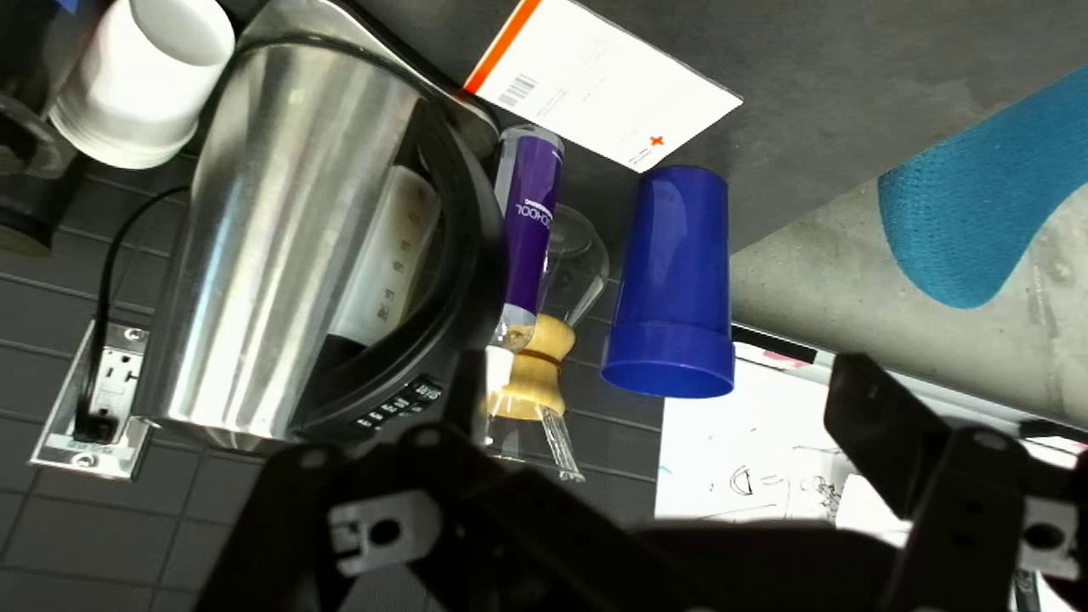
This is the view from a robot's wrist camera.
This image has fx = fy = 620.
Q1. A person stands opposite the camera, facing it. Is 'reach right from the steel kettle' the right advice for getting the blue cup?
A1. no

Q2. Slicing the image top to bottom at a point between the steel kettle and the purple-labelled bottle at pixel <534, 212>, would the purple-labelled bottle at pixel <534, 212> be in the left or right half?
A2. right

Q3. Were the photo printed and hung upside down on a wall, which of the steel kettle or the white card at pixel <608, 86> would be seen nearer the floor?
A3. the white card

